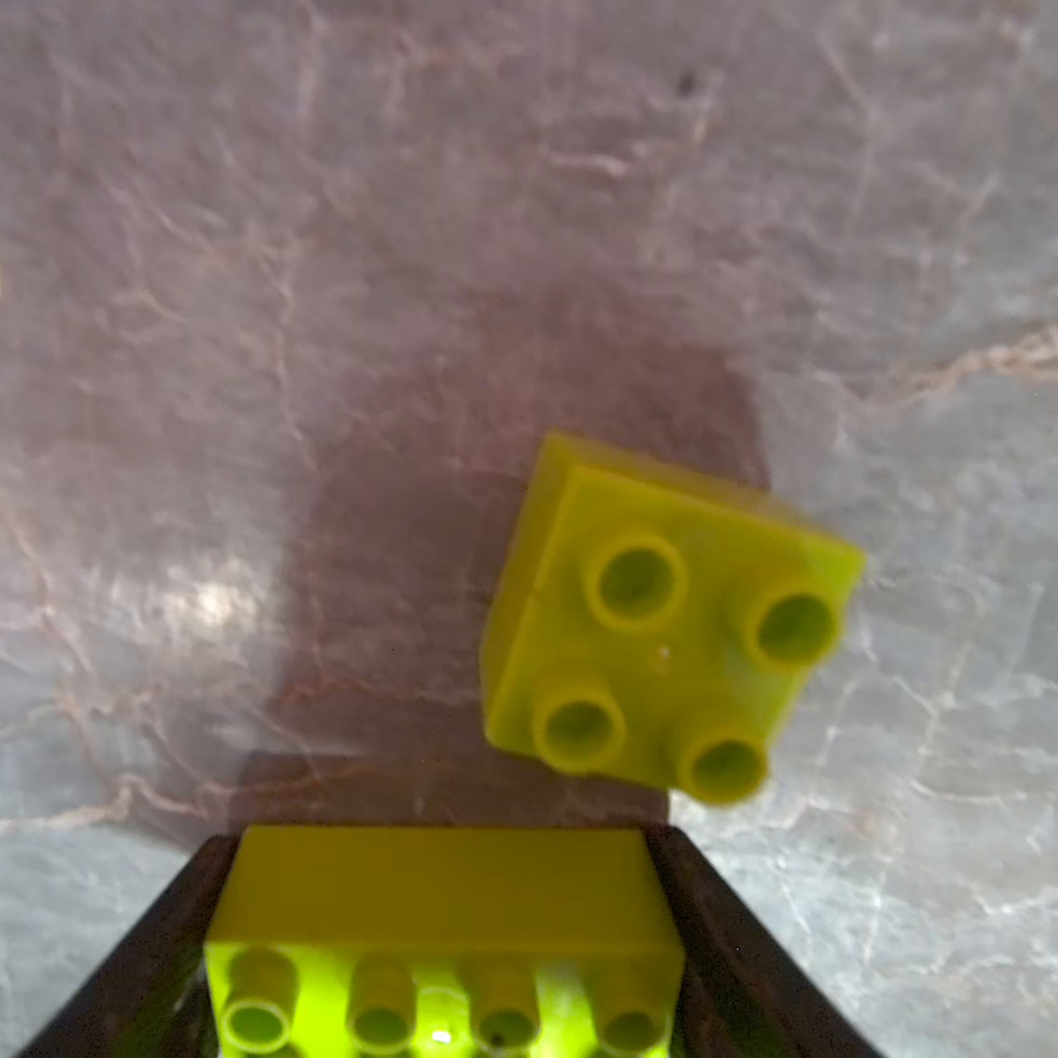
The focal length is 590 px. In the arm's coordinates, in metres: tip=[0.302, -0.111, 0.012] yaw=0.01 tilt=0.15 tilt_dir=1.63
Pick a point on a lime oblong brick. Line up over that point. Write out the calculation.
Lime oblong brick: pixel (443, 927)
Spot straight below the gripper: (442, 861)
Error right in the image ≈ 0.001 m
Error up in the image ≈ 0.006 m (measured parallel to the ground, though from here the point appears below the landing spot)
Image right, in the arm's axes = (cos(yaw), sin(yaw)) = (cos(0.01), sin(0.01)) = (1.000, 0.010)
Image up, in the arm's axes = (-sin(yaw), cos(yaw)) = (-0.010, 1.000)
Move = error right * image right + error up * image up = 0.001 * (1.000, 0.010) + 0.006 * (-0.010, 1.000) = (0.001, 0.006) m
Target = tip + move = (0.302, -0.111) + (0.001, 0.006) = (0.303, -0.105) m
Distance to move = sqrt(0.001^2 + 0.006^2) = 0.006 m
Lined up before moving (within 0.02 m)? 0.006 < 0.02, so yes
